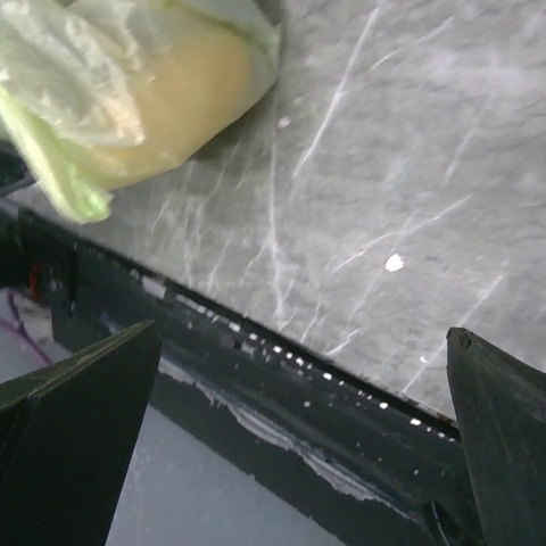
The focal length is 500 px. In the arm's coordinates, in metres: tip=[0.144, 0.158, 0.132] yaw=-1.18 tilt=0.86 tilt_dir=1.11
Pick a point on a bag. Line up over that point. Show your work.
Bag: pixel (55, 68)
Where the gripper would land: (461, 256)
Gap right in the image ≈ -0.174 m
Gap up in the image ≈ 0.091 m
Image right, in the arm's axes = (cos(yaw), sin(yaw)) = (cos(-1.18), sin(-1.18)) = (0.381, -0.925)
Image up, in the arm's axes = (-sin(yaw), cos(yaw)) = (0.925, 0.381)
Move = gap right · image right + gap up · image up = -0.174 · (0.381, -0.925) + 0.091 · (0.925, 0.381) = (0.018, 0.196) m
New position = tip + move = (0.144, 0.158) + (0.018, 0.196) = (0.162, 0.354) m
Length of the move = √(0.018² + 0.196²) = 0.197 m
Lined up before the move (within 0.02 m)? 0.197 ≥ 0.02, so no
